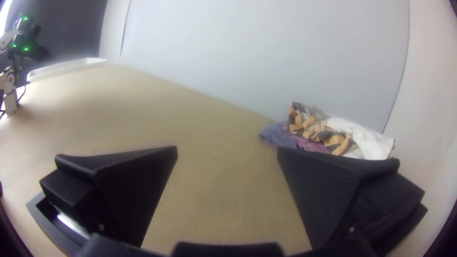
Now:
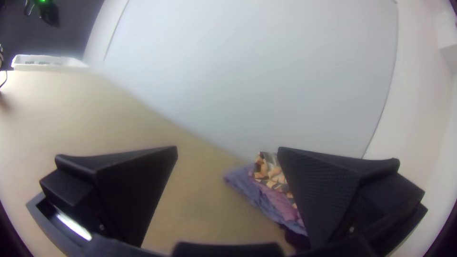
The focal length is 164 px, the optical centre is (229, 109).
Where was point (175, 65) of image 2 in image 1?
[194, 39]
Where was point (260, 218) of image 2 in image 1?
hidden
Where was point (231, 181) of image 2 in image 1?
[266, 137]
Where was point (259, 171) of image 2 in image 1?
[294, 123]
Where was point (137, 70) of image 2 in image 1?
[156, 53]
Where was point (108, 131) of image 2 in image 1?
[136, 108]
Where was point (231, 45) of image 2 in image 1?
[245, 11]
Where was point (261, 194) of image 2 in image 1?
[298, 147]
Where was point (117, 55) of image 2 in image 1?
[133, 44]
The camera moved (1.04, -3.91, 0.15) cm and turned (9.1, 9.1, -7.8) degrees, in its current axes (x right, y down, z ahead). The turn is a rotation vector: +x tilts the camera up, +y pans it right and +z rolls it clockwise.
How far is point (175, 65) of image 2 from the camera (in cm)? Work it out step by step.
Same point in image 1: (194, 39)
Lens distortion: too large to triangulate
Depth ≈ 82.5 cm
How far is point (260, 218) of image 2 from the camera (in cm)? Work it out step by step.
Same point in image 1: hidden, so can't triangulate
Depth ≈ 29.7 cm
